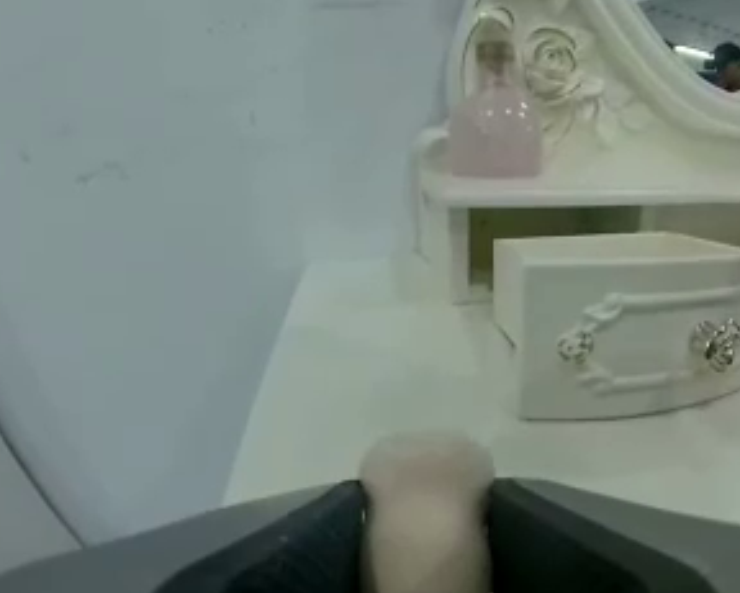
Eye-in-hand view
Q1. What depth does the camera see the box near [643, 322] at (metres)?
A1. 0.14 m.

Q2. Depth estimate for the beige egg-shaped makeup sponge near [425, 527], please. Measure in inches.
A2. 3 in.

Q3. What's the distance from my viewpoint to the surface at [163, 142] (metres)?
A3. 0.36 m.

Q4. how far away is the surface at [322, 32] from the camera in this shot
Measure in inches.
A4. 13 in.

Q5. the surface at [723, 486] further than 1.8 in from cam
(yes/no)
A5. Yes.

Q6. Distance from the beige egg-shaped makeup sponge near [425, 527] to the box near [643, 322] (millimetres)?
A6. 122 mm.

